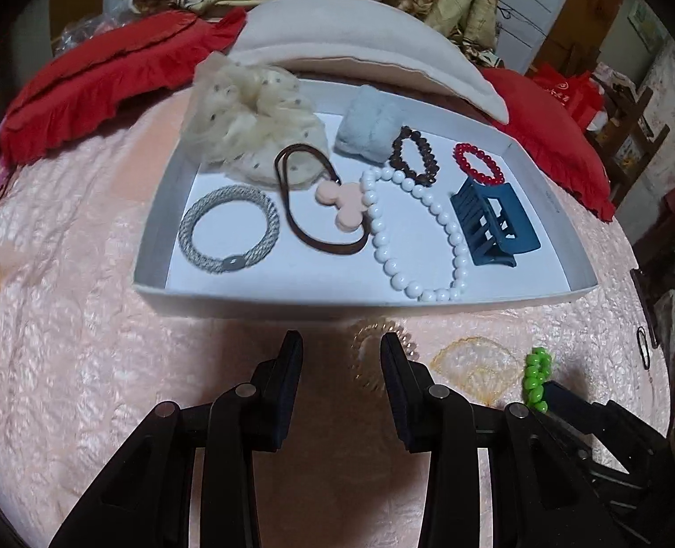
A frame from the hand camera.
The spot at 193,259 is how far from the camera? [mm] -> 133 mm
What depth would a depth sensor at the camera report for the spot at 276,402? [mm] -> 75 mm
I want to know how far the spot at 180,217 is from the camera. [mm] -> 143 mm
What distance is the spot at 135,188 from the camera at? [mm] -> 145 mm
